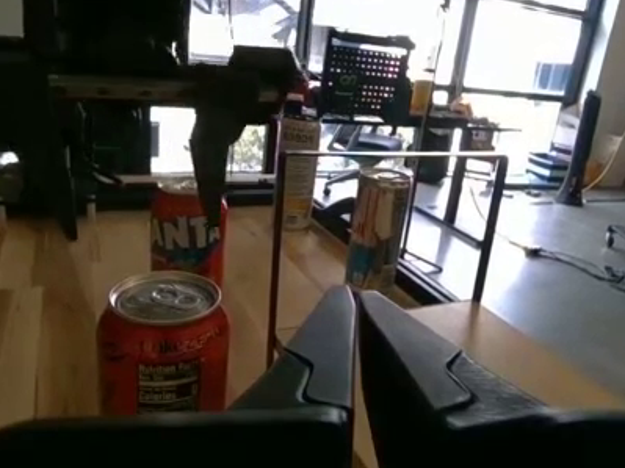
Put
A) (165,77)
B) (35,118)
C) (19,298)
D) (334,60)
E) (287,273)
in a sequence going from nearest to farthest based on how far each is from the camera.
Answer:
(35,118), (165,77), (19,298), (287,273), (334,60)

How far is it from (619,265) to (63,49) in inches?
139.17

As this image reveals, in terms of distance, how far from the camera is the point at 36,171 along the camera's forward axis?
0.710 feet

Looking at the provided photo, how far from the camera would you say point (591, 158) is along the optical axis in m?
4.511

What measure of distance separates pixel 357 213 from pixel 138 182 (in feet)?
1.281

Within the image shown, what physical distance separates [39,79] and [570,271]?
328.2 centimetres

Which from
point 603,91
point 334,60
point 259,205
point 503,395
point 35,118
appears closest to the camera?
point 503,395

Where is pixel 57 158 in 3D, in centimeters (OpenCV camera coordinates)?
(-11.0, -3.2, 21.8)

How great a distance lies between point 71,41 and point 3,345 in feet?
0.899

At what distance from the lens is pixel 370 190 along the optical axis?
49.1 cm

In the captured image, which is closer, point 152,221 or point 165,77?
point 165,77

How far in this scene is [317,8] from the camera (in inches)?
137.53

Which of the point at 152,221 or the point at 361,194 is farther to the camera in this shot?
the point at 361,194

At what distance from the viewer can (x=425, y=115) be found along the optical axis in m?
2.701

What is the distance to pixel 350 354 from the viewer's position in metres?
0.073

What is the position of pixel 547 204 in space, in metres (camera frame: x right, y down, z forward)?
(2.017, -0.255, 4.324)

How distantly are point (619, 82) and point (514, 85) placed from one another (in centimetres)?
86.8

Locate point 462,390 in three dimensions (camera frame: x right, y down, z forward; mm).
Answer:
(19, 19, 63)

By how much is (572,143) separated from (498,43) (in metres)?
1.188

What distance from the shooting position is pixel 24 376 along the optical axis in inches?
14.59

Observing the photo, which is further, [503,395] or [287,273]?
[287,273]

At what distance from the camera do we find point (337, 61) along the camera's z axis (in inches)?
95.34

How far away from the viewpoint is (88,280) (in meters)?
0.519
